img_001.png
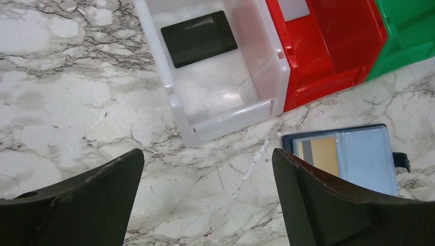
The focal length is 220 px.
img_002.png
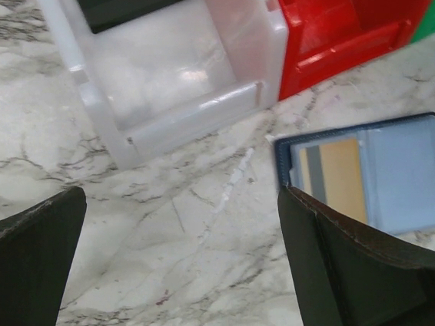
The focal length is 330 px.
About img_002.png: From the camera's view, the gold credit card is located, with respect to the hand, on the right.
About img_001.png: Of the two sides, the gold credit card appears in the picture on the right.
